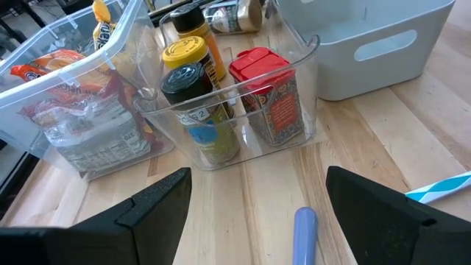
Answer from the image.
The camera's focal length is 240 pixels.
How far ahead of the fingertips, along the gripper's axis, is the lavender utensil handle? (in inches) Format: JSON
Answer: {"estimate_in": 2.2}
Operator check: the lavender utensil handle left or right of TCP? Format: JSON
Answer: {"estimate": "right"}
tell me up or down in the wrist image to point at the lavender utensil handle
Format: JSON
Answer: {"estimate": "down"}
